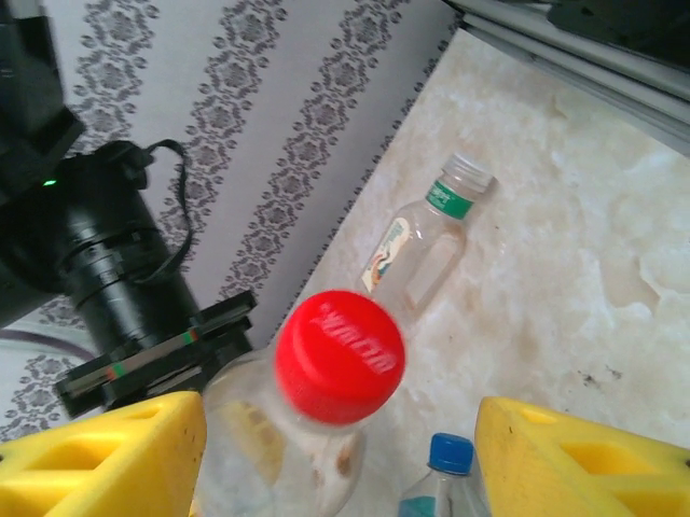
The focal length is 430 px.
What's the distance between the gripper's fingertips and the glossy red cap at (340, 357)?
1.4 centimeters
